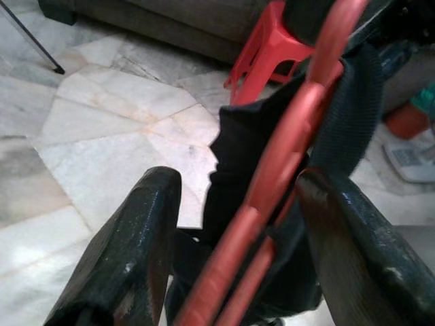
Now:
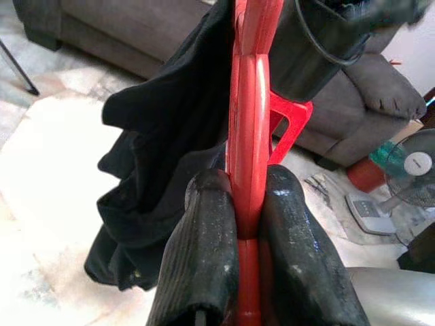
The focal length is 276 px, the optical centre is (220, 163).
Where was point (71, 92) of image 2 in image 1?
[94, 66]
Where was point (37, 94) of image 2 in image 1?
[63, 72]
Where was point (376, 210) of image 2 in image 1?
[418, 158]
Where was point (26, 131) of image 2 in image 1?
[59, 111]
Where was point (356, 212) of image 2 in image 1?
[396, 162]
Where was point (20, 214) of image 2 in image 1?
[68, 189]
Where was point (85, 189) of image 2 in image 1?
[122, 161]
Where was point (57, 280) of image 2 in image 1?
hidden
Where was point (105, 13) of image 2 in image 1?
out of view
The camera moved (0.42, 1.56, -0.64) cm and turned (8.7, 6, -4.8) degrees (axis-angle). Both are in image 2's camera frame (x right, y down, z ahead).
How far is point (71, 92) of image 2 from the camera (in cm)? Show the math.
Same point in image 1: (94, 66)
Lens distortion: small
Without the rotation = (94, 66) rotated by (-8.7, -6, 4.8) degrees = (71, 96)
Shift in y = 96 - 92 = 4 px, too small to triangulate
Estimated depth ~ 111.1 cm
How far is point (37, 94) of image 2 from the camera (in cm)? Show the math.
Same point in image 1: (63, 72)
Lens distortion: small
Without the rotation = (63, 72) rotated by (-8.7, -6, 4.8) degrees = (37, 98)
Shift in y = 98 - 94 = 4 px, too small to triangulate
Estimated depth ~ 102.7 cm
